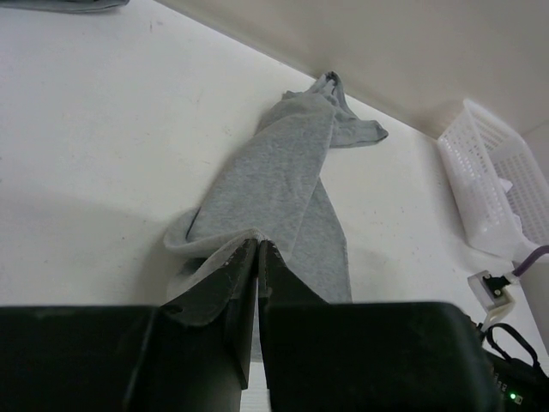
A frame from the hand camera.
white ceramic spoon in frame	false
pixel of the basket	(x=489, y=180)
